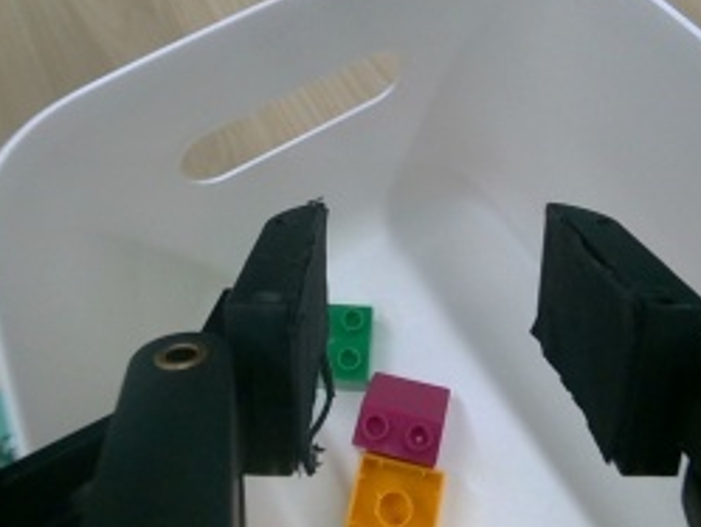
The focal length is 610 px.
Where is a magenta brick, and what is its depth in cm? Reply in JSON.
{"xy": [401, 415], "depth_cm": 22.6}
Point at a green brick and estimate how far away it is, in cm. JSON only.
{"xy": [350, 342], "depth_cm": 24.7}
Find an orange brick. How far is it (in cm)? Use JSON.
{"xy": [392, 508], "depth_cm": 22.0}
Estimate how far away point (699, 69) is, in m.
0.159
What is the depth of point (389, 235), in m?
0.289
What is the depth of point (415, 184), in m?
0.283
